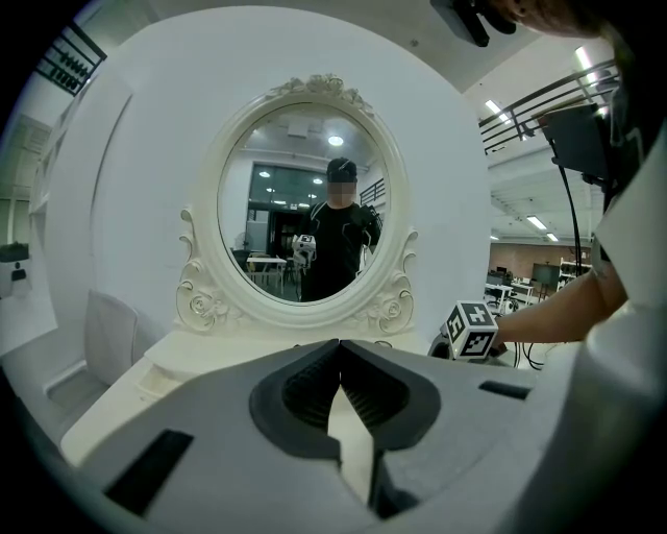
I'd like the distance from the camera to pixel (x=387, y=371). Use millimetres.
64 millimetres
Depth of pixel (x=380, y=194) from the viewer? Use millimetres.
416 millimetres
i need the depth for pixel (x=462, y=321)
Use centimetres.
21.1 centimetres
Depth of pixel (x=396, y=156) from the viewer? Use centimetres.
37.4 centimetres
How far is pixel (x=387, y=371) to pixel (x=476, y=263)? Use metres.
0.764 metres
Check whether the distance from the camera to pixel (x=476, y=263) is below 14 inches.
No
